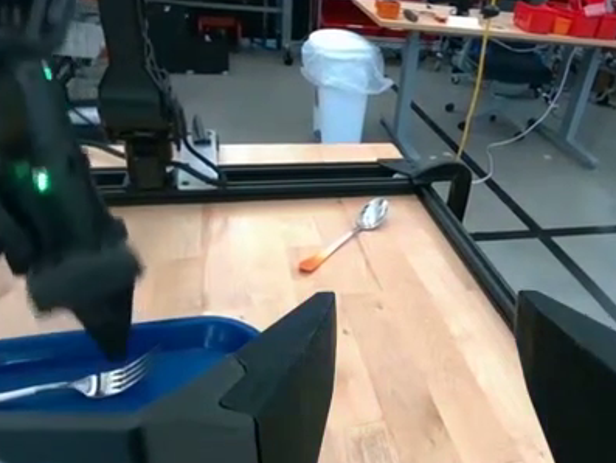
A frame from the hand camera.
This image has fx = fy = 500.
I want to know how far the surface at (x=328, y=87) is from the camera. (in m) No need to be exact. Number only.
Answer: 2.6
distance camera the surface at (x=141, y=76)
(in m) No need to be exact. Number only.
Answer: 0.6
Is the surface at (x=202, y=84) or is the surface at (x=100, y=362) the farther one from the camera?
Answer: surface at (x=202, y=84)
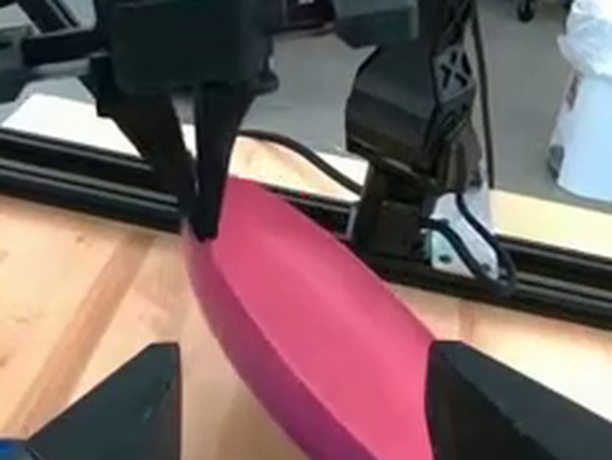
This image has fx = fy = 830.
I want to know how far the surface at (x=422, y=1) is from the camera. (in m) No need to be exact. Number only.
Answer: 0.5
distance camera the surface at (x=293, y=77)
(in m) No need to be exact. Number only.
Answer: 3.1
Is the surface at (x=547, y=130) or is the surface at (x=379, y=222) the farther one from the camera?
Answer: surface at (x=547, y=130)
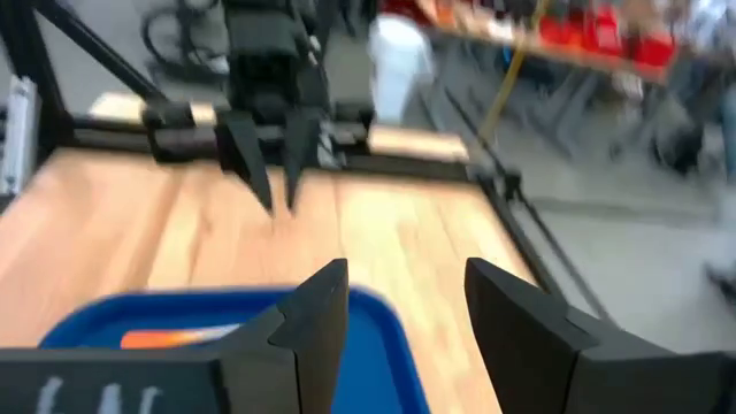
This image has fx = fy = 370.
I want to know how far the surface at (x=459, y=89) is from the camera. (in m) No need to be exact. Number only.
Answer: 3.6
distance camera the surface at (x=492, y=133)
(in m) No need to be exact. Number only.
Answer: 3.0
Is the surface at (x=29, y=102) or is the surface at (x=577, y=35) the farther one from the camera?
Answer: surface at (x=577, y=35)
